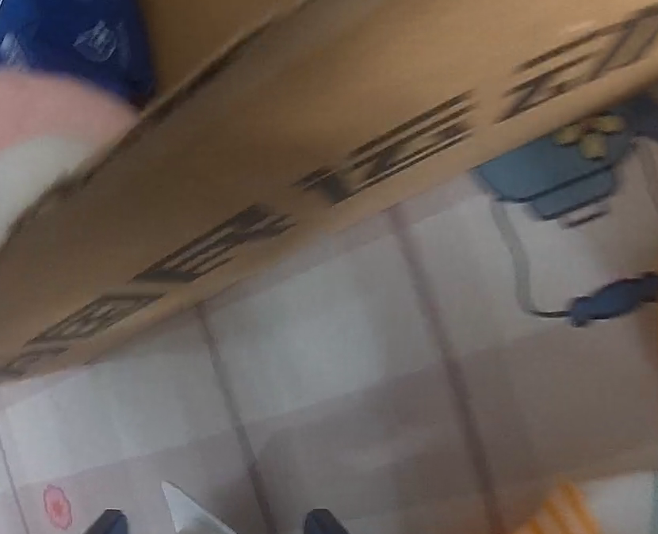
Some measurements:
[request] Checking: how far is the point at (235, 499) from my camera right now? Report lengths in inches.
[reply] Roughly 6.9 in
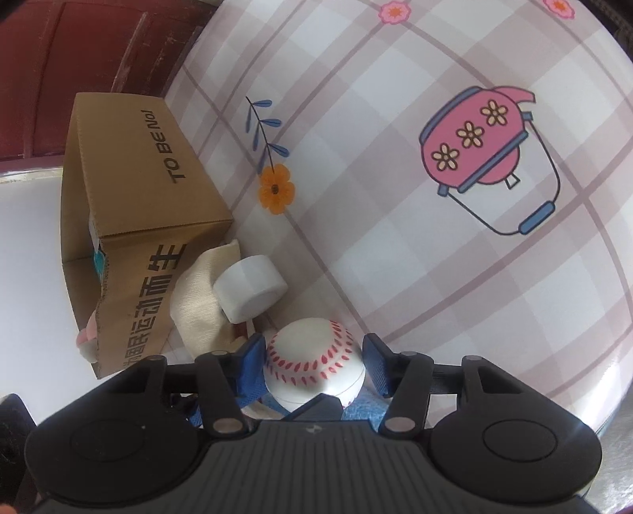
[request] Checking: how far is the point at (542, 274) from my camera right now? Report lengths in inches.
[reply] Roughly 4.3 in
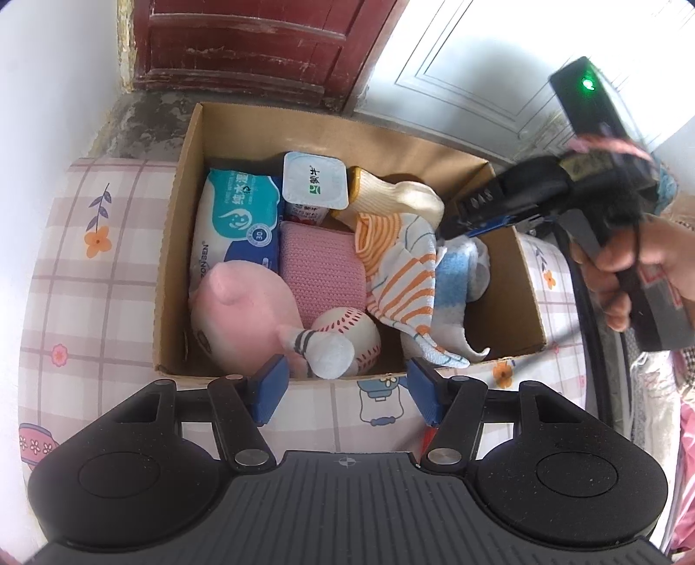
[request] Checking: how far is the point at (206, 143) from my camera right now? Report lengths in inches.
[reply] Roughly 10.0 in
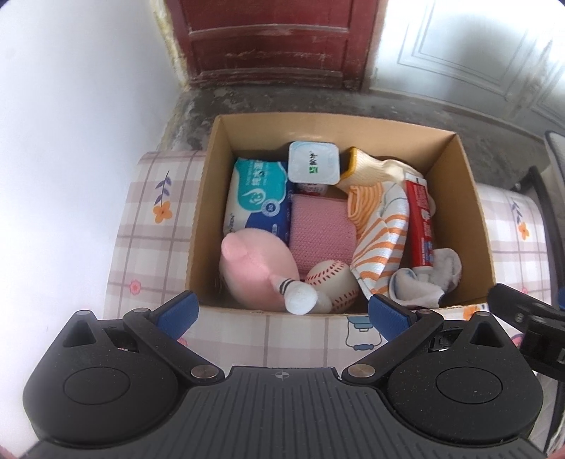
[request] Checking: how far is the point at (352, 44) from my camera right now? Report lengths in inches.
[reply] Roughly 31.8 in
